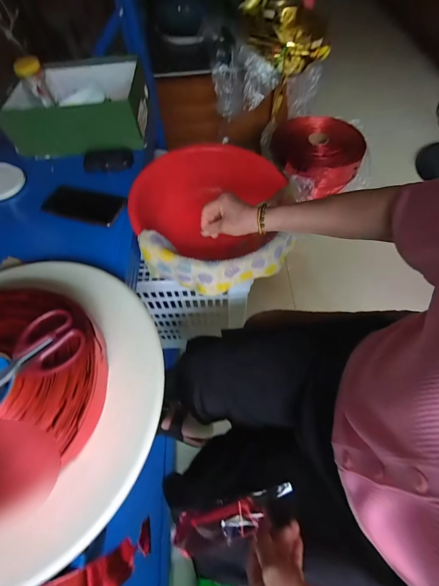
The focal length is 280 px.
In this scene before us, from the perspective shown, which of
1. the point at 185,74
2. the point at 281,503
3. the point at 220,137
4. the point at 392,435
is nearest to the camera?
the point at 392,435

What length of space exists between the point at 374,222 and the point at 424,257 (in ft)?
0.346

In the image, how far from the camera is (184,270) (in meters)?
0.492

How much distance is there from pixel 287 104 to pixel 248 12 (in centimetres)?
36.9

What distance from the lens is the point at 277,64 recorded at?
1105mm

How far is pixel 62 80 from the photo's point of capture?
669 millimetres

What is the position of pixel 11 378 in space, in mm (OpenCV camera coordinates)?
(-253, 103, 325)

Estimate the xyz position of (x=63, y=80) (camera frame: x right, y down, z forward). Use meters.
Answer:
(-0.391, -0.533, 0.668)

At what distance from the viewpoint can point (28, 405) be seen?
31.1 cm

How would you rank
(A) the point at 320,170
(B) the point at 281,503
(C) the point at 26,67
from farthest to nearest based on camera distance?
(A) the point at 320,170 > (C) the point at 26,67 > (B) the point at 281,503

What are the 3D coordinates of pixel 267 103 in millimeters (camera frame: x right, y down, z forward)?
(243, -973, 1412)

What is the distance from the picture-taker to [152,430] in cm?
34.5

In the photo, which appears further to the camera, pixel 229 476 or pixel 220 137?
pixel 220 137

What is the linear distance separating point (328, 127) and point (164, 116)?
2.681 feet

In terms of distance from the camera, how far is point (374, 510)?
288 mm

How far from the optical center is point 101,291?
1.418 feet

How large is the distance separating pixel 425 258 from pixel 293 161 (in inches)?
36.89

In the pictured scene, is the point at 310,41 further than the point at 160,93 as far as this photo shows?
No

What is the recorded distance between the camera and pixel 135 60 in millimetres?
657

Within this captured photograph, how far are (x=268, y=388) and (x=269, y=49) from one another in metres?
1.269

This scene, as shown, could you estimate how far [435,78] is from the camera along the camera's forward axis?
1889 millimetres

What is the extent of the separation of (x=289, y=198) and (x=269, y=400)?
0.397m

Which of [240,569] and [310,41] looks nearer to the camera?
[240,569]
